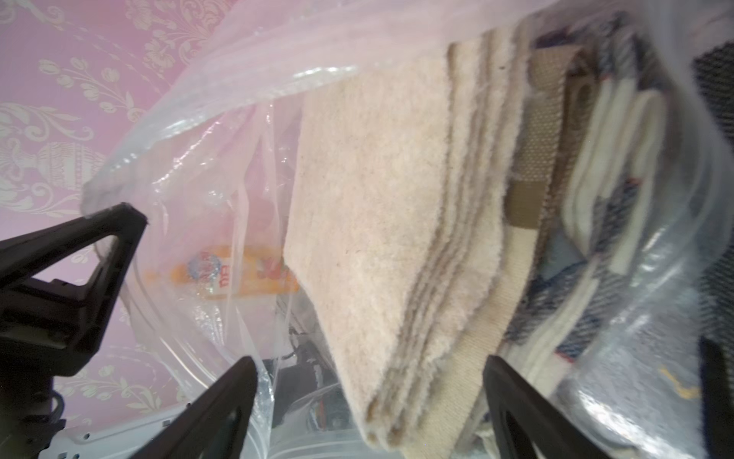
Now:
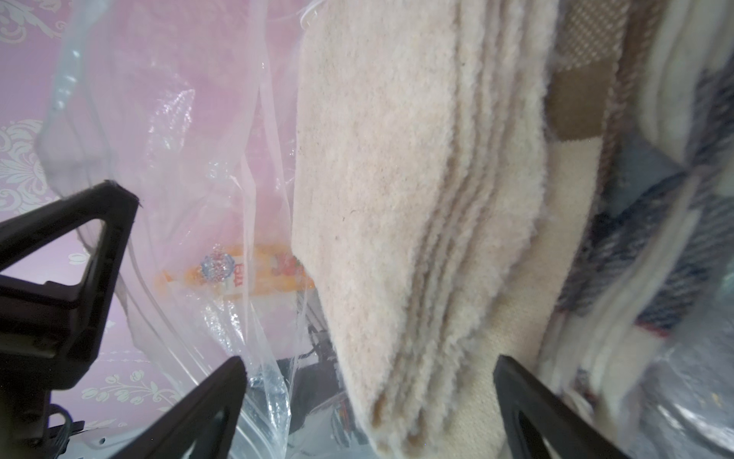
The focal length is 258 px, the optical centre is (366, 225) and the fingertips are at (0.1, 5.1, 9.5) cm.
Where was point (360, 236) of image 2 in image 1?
[362, 270]
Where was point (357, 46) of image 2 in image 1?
[368, 114]
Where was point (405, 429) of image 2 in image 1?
[390, 424]
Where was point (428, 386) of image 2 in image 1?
[409, 392]
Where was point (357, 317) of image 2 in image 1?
[355, 336]
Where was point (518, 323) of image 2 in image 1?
[476, 349]
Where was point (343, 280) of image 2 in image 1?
[342, 302]
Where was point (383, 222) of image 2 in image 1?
[383, 265]
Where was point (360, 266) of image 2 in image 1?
[361, 295]
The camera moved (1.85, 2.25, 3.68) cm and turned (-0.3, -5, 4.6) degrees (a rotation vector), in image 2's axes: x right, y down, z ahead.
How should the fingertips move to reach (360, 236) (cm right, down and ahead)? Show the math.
In image 1: (362, 270)
Lens distortion: small, but non-square pixels can throw off triangulation
Depth by eye ~ 14.4 cm
Right of the camera = (x - centre x) * depth / focal length = (360 - 366) * 14.4 / 258 = -0.3 cm
Down from the camera = (y - centre y) * depth / focal length = (236 - 225) * 14.4 / 258 = 0.6 cm
From the fingertips = (right, down, depth) - fingertips = (-0.3, 0.6, 14.4) - (0.1, 5.1, 9.5) = (-0.4, -4.5, 4.9) cm
Would closing now pinch that exact spot? no
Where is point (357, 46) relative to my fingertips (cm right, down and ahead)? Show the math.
In image 1: (368, 114)
Lens distortion: small
Corrected for the turn = (368, 114) rotated by (0.3, 5, -4.6) degrees = (382, 111)
Disparity in y = 111 - 46 = 65 px
Pixels from centre = 111 - 225 = -114 px
Depth = (focal length * move down - pixels from centre * move ahead) / disparity = (258 * 2.25 - (-114) * 3.68) / 65 = (580.5 - (-419.52)) / 65 = 1000.02 / 65 = 15.4 cm
Right of the camera ~ -0.6 cm
Down from the camera ~ -10.0 cm
From the fingertips = (right, down, depth) - fingertips = (-0.6, -10.0, 15.4) - (0.1, 5.1, 9.5) = (-0.7, -15.1, 5.9) cm
Would closing now pinch that exact spot? no
